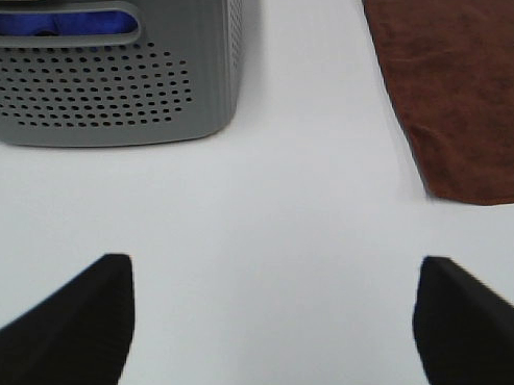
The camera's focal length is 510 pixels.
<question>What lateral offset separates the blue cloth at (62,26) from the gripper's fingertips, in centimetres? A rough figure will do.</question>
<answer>16cm to the left</answer>
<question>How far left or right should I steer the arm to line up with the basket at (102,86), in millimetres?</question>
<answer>134mm to the left</answer>
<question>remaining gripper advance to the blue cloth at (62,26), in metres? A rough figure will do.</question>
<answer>0.30m</answer>
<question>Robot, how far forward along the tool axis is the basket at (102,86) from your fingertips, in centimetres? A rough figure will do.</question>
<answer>30cm</answer>
